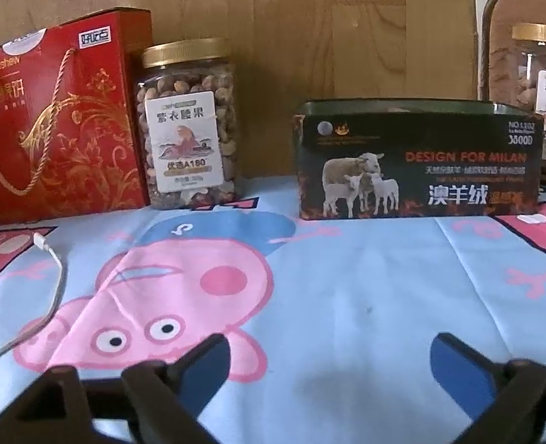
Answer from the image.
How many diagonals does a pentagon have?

A pentagon has five diagonals.

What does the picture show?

A gripper's dark fingers reach over a blue cloth printed with pink cartoon pigs, with a red bag, jars of nuts and a dark box with sheep on it standing at the back.

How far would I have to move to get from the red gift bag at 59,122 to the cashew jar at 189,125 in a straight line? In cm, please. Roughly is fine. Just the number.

14

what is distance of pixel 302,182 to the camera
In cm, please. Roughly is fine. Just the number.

31

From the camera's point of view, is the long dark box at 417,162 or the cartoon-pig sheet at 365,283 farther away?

long dark box

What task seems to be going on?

The gripper is open and holding nothing, so the task isn't clear.

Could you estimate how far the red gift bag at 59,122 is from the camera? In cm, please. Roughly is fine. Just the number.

36

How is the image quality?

Fairly clear, slightly soft

